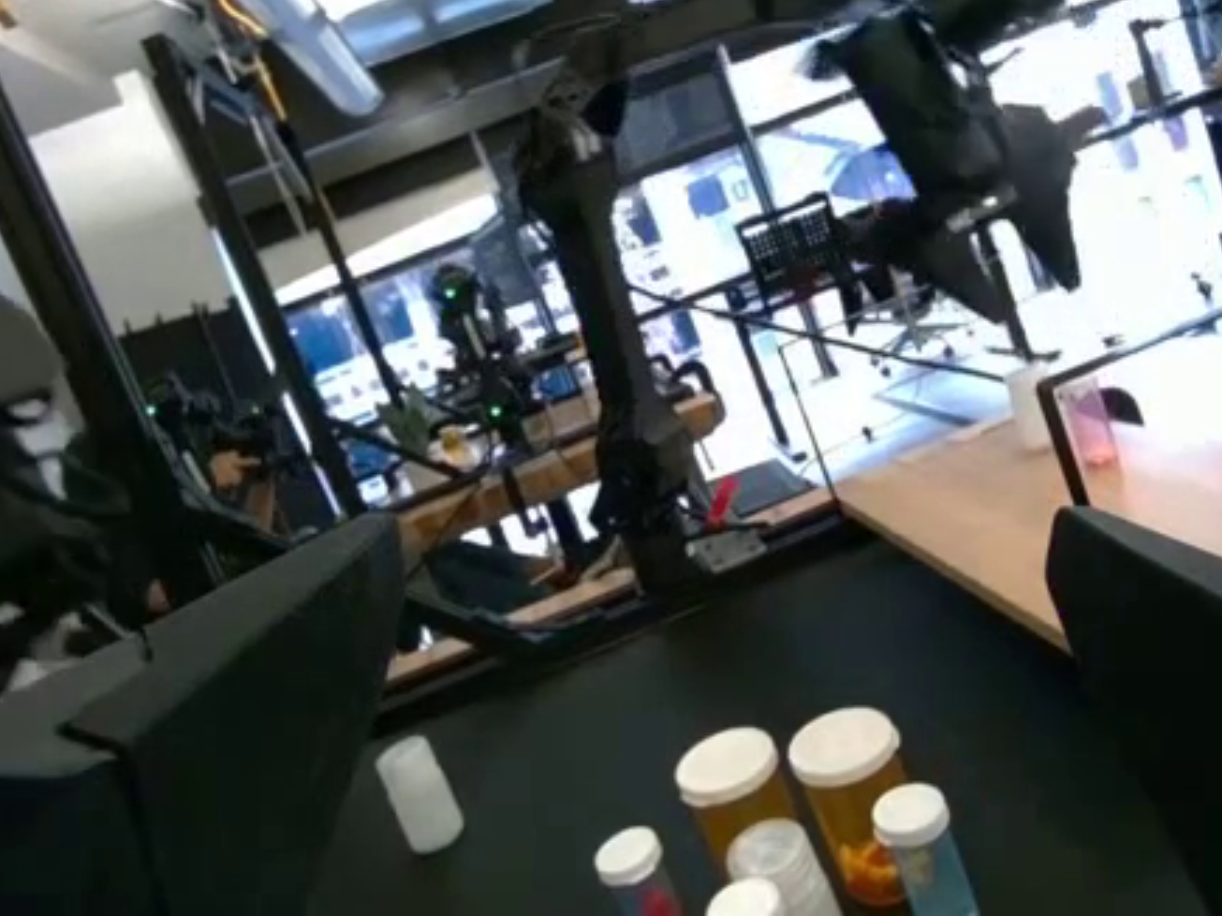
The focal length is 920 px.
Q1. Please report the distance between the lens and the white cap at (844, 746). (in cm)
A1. It's roughly 36.8 cm from the lens.

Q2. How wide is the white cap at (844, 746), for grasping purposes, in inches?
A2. 1.7 in wide.

